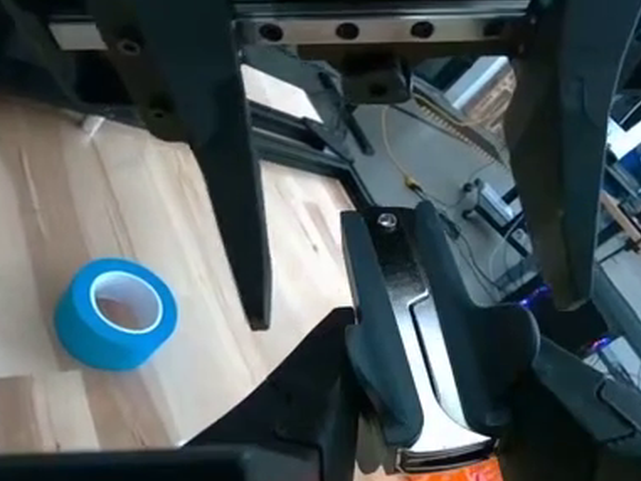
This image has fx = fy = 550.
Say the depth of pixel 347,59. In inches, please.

roughly 6.0 in

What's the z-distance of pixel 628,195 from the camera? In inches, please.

roughly 112.5 in

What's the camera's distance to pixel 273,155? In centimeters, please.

roughly 57.8 cm

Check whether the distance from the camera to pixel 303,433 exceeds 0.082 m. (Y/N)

N

